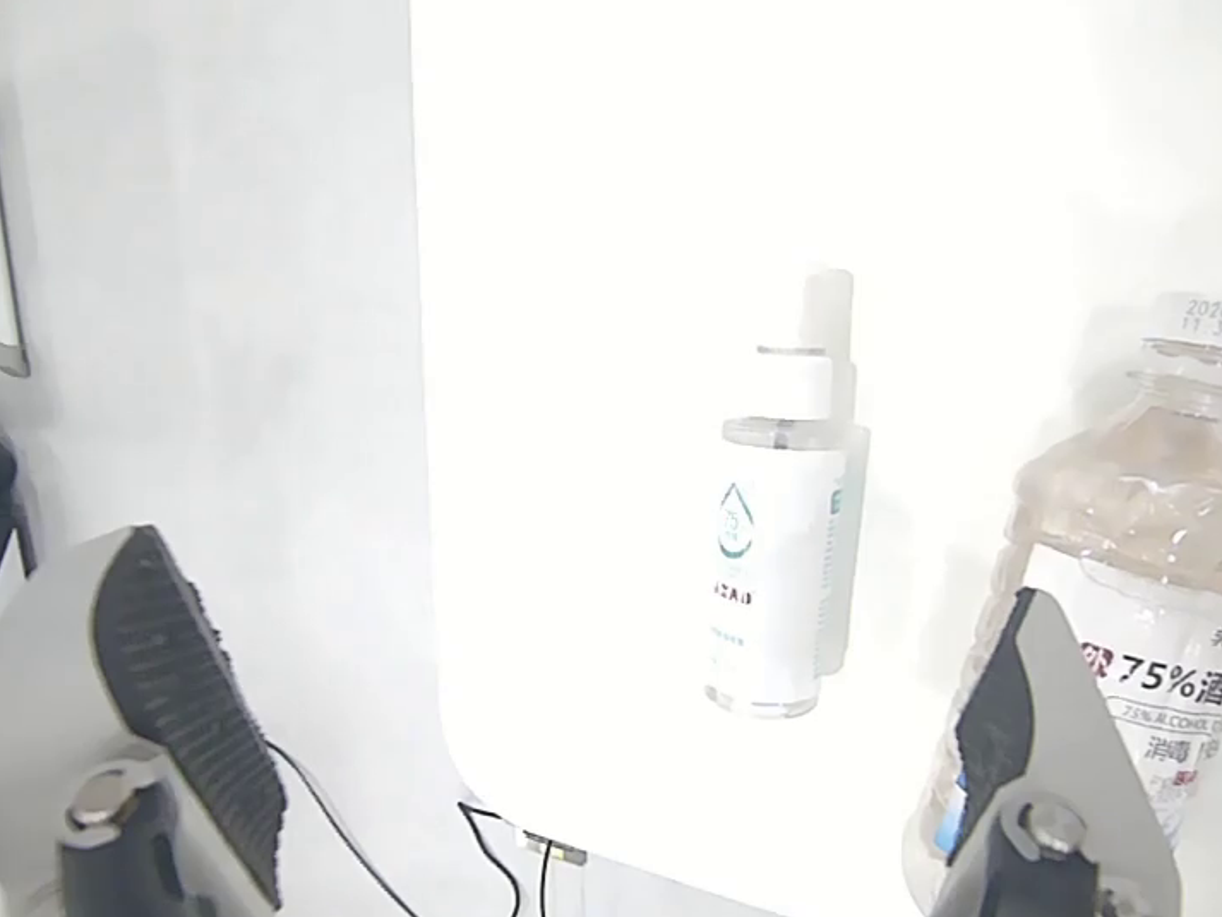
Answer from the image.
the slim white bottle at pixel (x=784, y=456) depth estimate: 24.4 centimeters
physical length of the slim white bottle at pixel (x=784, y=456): 11.6 centimeters
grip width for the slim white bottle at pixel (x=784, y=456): 3.7 centimeters
